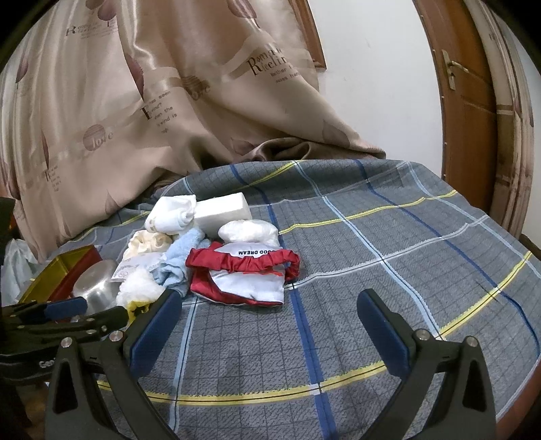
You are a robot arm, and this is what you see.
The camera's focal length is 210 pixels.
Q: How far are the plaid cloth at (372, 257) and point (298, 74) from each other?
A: ~32.3 cm
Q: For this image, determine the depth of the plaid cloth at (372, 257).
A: ~21.5 cm
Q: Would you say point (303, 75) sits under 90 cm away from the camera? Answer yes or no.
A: yes
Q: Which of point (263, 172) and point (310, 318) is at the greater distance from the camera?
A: point (263, 172)
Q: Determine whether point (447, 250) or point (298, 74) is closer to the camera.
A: point (447, 250)
